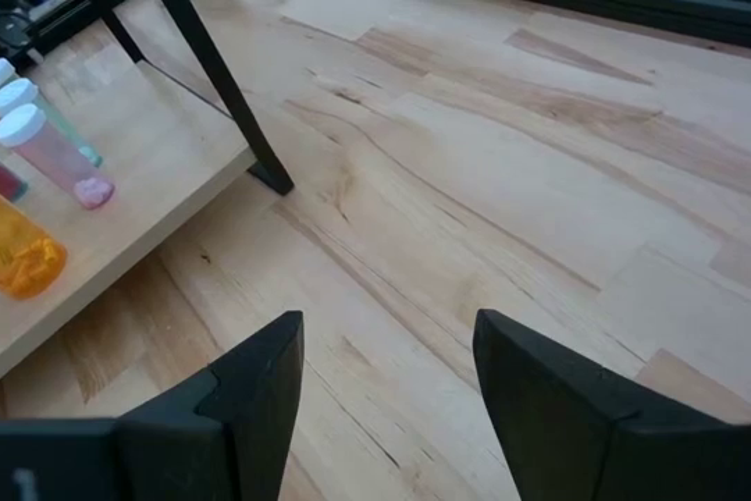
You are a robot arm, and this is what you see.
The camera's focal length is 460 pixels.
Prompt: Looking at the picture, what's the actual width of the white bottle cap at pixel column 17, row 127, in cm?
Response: About 2.6 cm.

